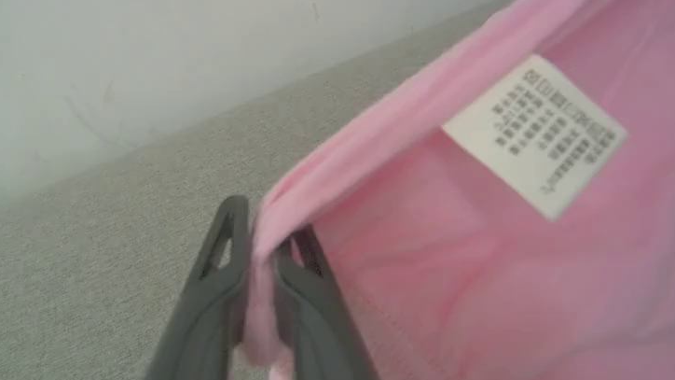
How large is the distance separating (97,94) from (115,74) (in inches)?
0.97

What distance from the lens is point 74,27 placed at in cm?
31.9

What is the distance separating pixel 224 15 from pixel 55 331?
274 mm

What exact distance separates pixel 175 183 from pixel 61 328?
0.355 feet

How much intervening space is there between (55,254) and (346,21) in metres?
0.33

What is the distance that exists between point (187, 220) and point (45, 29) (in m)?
0.19

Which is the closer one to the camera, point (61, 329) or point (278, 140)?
point (61, 329)

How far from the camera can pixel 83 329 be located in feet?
0.75

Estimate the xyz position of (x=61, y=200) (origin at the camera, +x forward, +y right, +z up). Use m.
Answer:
(0.309, -0.198, -0.009)

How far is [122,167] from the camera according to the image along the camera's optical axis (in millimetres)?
323

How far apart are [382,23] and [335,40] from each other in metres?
0.06

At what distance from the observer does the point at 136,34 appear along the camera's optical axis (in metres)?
0.35

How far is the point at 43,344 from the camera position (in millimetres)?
227

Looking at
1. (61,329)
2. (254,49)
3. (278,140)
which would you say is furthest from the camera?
(254,49)

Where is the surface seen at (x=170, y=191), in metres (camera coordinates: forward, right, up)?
(0.293, -0.110, -0.002)

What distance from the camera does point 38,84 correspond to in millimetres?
334

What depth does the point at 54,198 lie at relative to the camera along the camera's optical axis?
0.31 m

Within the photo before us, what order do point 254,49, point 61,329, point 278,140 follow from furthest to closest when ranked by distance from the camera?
point 254,49 > point 278,140 > point 61,329

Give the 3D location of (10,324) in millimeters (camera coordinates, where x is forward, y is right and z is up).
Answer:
(239, -181, -76)

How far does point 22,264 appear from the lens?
0.27m

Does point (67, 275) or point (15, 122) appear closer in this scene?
point (67, 275)

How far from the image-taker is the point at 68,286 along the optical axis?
0.824ft
